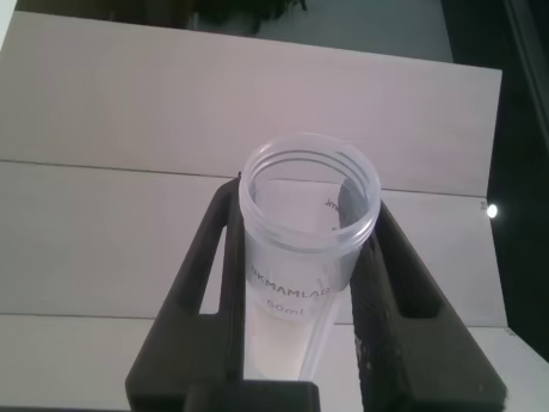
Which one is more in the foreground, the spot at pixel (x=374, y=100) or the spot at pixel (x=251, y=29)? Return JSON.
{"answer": "spot at pixel (x=374, y=100)"}
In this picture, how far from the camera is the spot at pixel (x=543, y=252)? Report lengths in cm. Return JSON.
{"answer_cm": 217.0}
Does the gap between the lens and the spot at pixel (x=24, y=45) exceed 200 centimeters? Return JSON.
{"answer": false}
